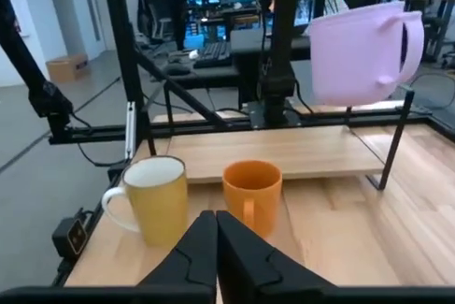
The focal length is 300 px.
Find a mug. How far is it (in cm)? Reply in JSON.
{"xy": [153, 178], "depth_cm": 45.6}
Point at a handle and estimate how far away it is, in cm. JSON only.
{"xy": [119, 191], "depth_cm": 44.0}
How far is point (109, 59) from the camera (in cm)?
582.8
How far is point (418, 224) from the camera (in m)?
0.461
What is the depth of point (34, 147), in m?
2.936
